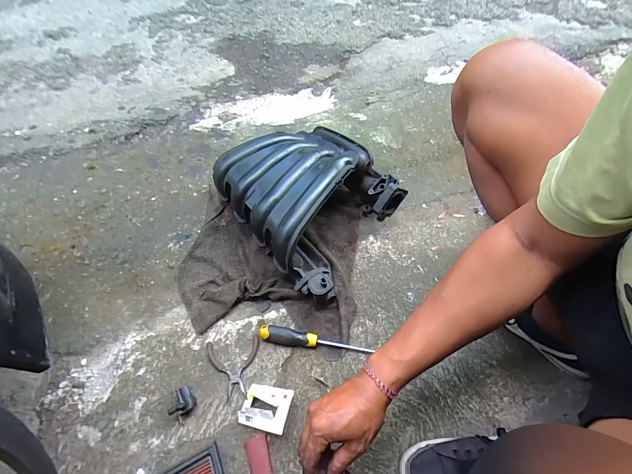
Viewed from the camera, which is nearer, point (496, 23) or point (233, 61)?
point (233, 61)

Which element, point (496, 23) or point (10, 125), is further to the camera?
point (496, 23)

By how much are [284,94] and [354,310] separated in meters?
0.811

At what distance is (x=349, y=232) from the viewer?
78.2cm

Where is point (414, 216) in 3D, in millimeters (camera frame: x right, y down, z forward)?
(259, -54, 827)

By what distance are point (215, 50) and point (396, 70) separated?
70.7cm

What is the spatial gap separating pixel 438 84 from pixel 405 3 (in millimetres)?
738

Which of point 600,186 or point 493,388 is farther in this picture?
point 493,388

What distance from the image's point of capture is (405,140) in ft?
3.272

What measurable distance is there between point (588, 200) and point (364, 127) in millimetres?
842

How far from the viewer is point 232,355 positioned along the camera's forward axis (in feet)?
1.988

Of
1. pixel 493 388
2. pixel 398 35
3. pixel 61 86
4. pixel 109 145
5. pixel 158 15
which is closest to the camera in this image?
pixel 493 388

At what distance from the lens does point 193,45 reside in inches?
45.14

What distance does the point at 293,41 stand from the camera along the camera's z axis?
1.244 metres

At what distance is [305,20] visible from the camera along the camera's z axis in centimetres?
133.3

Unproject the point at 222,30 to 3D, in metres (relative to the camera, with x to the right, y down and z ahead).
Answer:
(-0.347, -0.769, 1.177)

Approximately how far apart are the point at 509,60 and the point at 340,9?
53.33 inches

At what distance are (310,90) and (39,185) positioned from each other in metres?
0.851

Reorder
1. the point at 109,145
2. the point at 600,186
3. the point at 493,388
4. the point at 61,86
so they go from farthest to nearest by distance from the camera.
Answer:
1. the point at 61,86
2. the point at 109,145
3. the point at 493,388
4. the point at 600,186

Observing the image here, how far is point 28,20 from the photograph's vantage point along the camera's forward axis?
45.78 inches

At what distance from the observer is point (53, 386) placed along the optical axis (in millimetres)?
575

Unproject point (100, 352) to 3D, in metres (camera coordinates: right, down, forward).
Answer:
(-0.419, 0.224, 0.612)

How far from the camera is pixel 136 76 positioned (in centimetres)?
106.8
